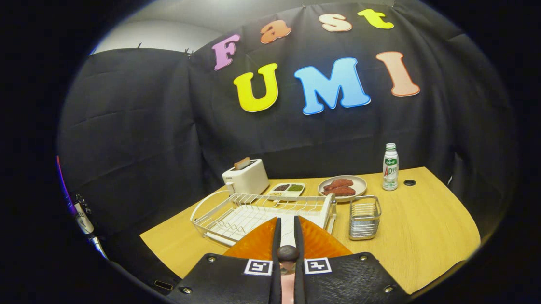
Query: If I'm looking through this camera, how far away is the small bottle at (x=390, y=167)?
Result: 17.2in
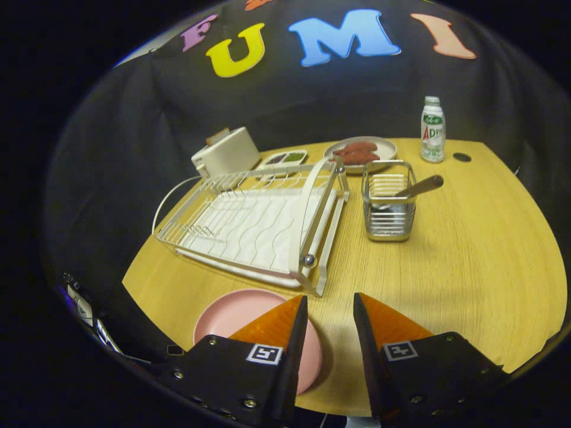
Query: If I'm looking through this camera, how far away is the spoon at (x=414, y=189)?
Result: 7.0in
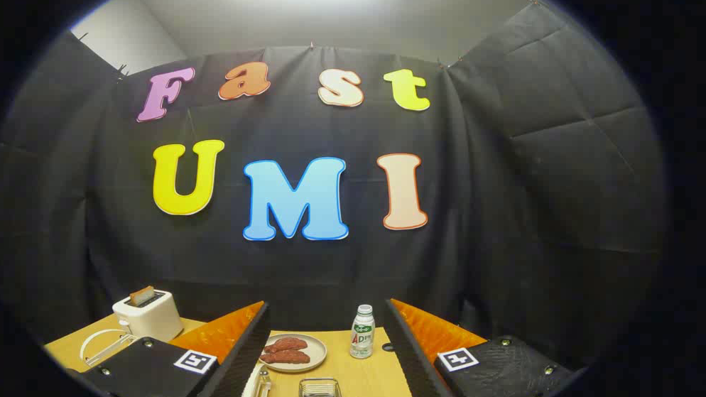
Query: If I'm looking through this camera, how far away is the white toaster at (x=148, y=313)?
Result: 13.4in
